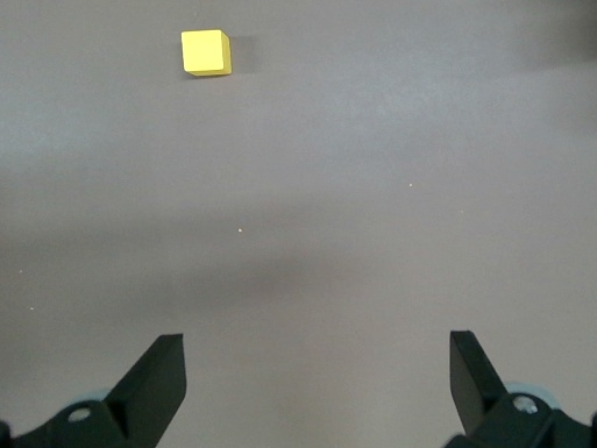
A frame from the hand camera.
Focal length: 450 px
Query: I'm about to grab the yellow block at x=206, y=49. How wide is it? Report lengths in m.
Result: 0.056
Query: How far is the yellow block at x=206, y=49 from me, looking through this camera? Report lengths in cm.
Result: 55.4
